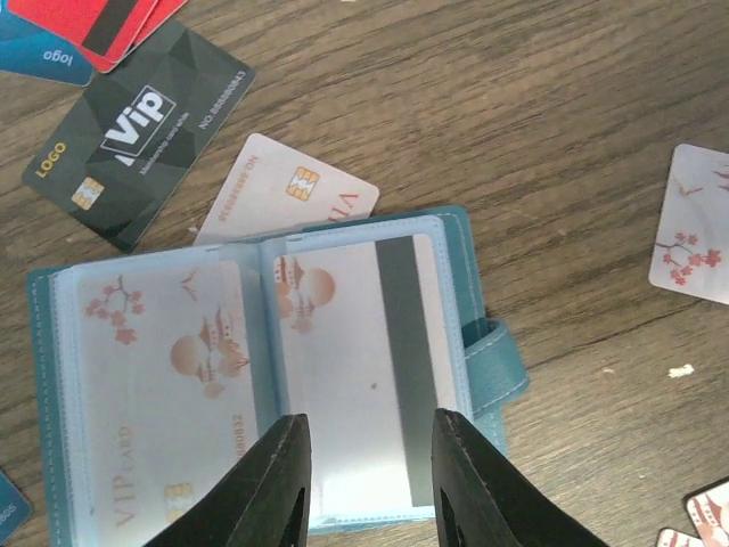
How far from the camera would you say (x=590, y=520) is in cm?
15.0

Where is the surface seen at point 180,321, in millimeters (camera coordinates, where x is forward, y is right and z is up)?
(145, -61, -14)

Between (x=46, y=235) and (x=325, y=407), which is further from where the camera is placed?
(x=46, y=235)

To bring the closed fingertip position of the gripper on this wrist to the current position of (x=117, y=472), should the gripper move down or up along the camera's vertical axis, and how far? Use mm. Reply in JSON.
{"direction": "down", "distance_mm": 28}

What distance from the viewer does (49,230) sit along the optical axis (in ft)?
0.549

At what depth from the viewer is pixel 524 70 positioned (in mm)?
168

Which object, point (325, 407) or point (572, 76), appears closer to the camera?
point (325, 407)

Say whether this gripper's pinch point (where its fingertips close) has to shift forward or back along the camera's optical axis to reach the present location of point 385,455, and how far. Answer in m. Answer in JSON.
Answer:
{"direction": "forward", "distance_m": 0.045}

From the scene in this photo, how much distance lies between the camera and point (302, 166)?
16.5 cm

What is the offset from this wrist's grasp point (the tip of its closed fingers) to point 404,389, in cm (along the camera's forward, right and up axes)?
(4.7, 1.1, -0.1)

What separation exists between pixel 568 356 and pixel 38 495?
194 millimetres

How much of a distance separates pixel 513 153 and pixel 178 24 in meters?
0.140

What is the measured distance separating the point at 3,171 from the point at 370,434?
0.171 metres

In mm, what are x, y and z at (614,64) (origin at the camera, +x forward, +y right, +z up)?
(167, 93, 81)

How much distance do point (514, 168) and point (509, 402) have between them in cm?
8.5

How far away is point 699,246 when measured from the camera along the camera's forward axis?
15.8 cm

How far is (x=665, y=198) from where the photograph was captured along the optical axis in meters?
0.160

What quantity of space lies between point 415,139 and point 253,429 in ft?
0.381

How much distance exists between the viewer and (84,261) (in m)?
0.166

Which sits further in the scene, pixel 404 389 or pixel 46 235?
pixel 46 235

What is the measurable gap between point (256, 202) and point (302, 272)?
0.117 ft

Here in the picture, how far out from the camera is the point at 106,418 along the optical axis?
5.65 inches

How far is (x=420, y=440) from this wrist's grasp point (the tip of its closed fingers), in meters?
0.050

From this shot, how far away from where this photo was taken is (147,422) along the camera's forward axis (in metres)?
0.143

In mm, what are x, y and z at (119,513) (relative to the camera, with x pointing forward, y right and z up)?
(141, -80, -75)
